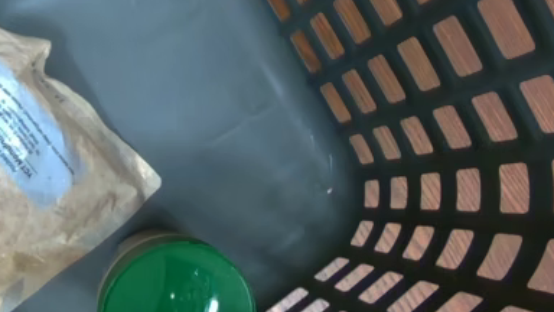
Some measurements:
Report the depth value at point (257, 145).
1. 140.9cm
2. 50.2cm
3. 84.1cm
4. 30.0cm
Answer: 4
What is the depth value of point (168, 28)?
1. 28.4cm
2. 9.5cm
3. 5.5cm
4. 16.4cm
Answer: 1
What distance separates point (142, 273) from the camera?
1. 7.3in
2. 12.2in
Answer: 1
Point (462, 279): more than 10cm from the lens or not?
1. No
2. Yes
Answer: 2
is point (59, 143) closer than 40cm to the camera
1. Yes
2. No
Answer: 1
